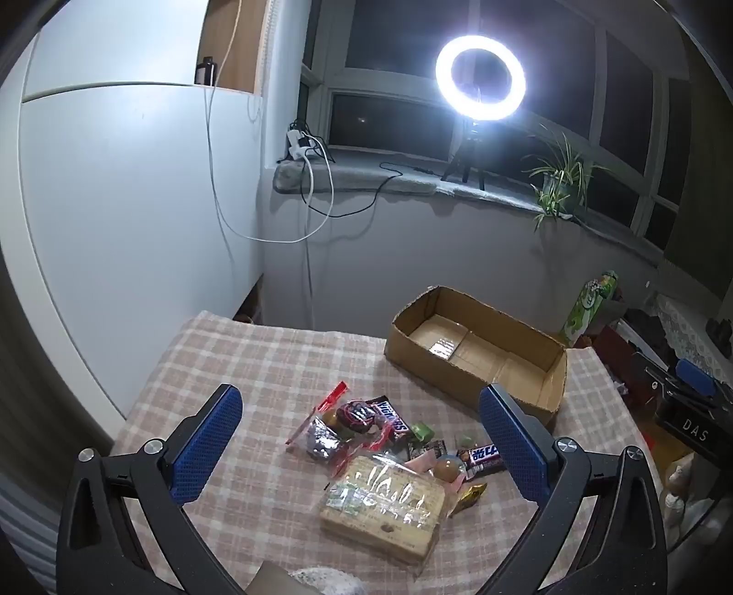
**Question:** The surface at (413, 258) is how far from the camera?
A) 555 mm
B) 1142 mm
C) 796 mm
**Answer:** C

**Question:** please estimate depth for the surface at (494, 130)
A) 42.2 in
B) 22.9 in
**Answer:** A

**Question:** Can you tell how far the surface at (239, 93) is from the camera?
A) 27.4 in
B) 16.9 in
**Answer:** B

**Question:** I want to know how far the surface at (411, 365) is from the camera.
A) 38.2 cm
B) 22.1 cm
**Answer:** A

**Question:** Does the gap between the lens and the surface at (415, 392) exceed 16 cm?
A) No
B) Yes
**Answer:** B

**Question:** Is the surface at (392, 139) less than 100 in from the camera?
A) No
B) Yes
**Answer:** B

